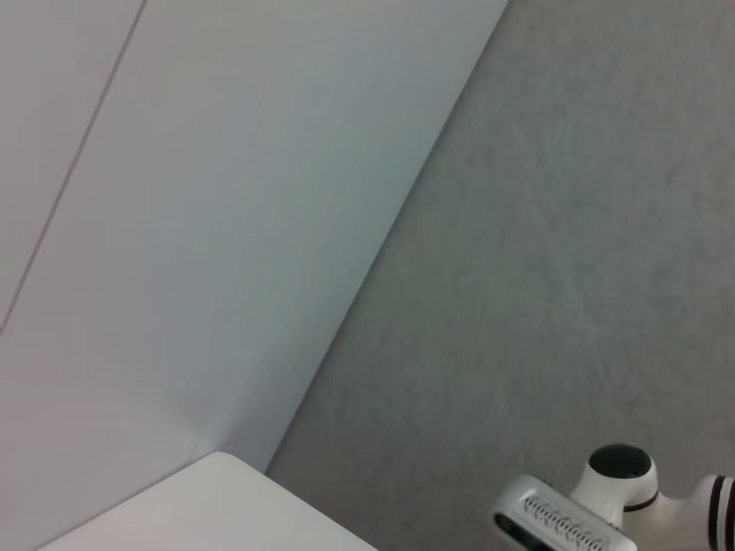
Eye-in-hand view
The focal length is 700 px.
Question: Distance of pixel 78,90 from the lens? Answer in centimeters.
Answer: Roughly 34.5 cm.

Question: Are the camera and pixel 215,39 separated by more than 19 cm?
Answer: Yes.

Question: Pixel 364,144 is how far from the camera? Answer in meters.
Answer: Roughly 0.743 m.

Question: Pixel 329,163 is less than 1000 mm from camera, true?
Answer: Yes.

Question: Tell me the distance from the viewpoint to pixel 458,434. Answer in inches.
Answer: Roughly 40.9 in.

